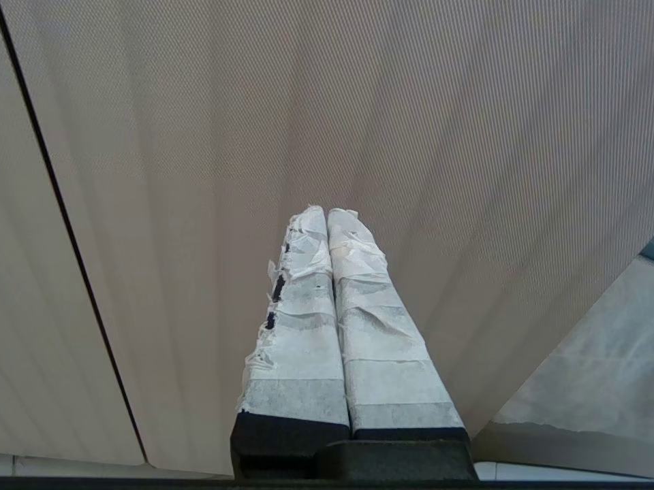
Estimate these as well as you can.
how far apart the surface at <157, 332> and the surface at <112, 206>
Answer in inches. approximately 5.5 in
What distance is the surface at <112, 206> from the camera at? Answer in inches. approximately 11.6 in
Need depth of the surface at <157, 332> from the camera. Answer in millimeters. approximately 386 mm
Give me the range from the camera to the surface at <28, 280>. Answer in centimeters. approximately 34.0 cm
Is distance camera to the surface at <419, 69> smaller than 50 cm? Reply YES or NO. YES
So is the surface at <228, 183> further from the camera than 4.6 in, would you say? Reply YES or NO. YES
